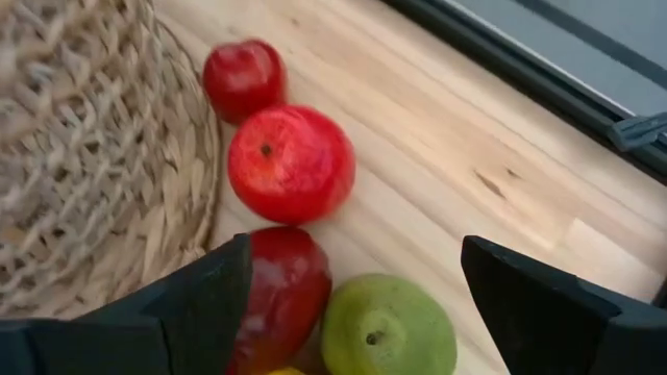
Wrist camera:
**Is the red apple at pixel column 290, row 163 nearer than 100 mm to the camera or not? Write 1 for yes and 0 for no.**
0

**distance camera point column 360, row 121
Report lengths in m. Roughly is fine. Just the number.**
0.27

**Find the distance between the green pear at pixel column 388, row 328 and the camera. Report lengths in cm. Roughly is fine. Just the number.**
16

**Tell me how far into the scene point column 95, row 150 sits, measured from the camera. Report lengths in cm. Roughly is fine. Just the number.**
18

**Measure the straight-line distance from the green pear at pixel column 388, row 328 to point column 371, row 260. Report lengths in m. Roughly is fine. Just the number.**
0.09

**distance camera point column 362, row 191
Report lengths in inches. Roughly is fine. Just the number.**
10

